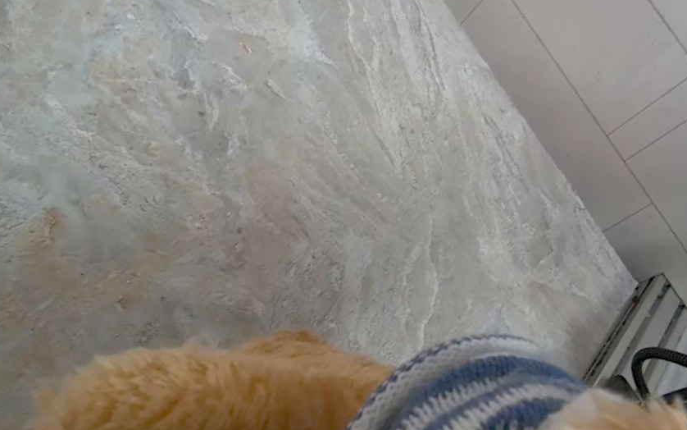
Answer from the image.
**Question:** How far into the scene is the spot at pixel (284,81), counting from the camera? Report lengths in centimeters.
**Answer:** 49.0cm

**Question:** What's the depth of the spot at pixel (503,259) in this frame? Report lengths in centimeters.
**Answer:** 54.1cm

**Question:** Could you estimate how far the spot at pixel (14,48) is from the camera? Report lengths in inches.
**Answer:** 14.7in

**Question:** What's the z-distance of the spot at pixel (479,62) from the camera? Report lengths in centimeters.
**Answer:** 69.1cm

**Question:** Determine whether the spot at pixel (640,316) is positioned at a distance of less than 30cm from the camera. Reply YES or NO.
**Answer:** NO

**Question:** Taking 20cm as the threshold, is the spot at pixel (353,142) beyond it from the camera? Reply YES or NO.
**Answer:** YES

